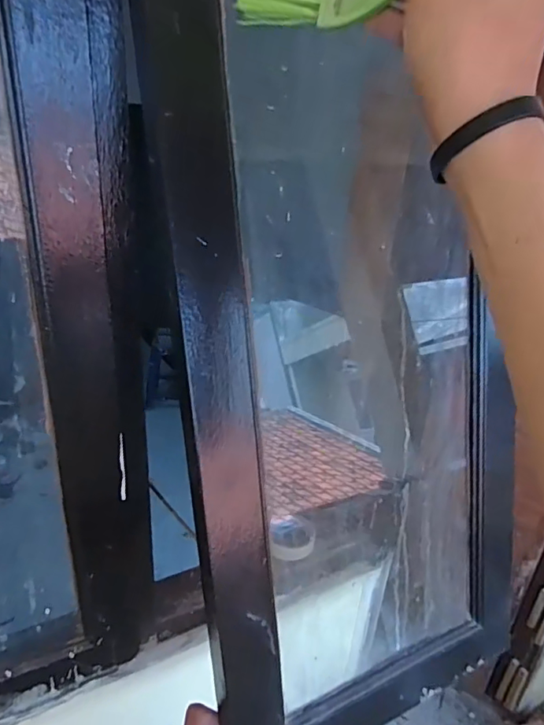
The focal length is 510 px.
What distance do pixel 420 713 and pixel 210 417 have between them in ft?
6.088

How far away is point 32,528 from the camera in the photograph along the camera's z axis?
1.652 feet

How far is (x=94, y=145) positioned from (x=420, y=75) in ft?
0.822

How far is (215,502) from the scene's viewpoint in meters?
0.420

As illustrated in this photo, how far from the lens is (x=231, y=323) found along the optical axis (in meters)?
0.414

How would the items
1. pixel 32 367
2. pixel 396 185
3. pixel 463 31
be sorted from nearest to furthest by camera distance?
pixel 463 31
pixel 32 367
pixel 396 185

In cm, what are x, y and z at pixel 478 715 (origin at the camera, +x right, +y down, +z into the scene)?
(71.5, 124.3, 174.9)

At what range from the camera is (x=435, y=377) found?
0.559 meters

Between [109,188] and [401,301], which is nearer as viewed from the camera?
[109,188]

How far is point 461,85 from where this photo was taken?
253mm

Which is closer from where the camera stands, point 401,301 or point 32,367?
point 32,367

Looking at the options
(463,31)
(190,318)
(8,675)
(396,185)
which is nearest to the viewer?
(463,31)

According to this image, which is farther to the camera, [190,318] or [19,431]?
[19,431]

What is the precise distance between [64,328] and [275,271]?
7.41 inches

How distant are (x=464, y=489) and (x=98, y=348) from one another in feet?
1.424

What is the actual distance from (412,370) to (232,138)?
0.286 meters

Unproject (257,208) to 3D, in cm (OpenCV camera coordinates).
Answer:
(-1.4, -12.4, 43.0)

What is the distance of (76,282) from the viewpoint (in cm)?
42.7

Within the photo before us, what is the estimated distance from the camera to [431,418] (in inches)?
22.09

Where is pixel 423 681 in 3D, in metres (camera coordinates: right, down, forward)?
(0.174, 0.374, 0.582)

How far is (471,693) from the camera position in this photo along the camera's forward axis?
1848 mm

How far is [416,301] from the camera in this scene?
0.528 m

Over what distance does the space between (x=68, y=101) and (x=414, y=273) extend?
335mm
